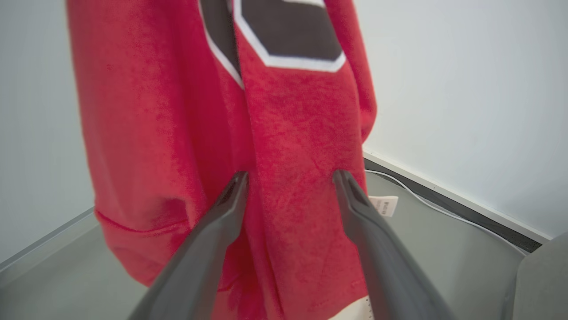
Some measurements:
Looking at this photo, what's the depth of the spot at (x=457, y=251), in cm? Somewhere near 50.4cm.
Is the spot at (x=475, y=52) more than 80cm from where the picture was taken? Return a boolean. False
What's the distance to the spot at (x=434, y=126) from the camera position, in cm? Estimated at 48.8cm.
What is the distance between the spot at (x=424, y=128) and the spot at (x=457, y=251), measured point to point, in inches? Close to 11.9in.
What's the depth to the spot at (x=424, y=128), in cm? Looks like 50.5cm.
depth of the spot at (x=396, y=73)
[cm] The camera is 49.7cm from the spot at (x=396, y=73).
